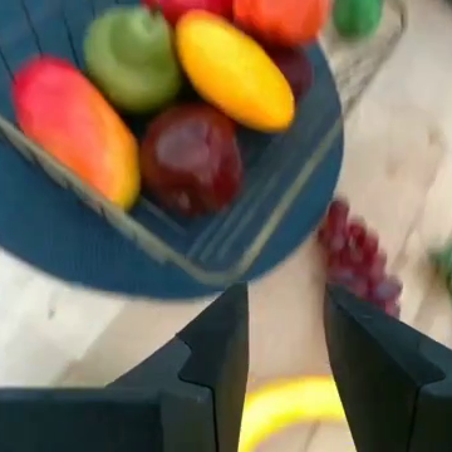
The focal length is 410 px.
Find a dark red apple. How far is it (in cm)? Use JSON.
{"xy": [191, 158], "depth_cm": 27.6}
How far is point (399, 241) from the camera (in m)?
0.426
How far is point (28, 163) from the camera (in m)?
0.306
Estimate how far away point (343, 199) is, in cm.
37.6
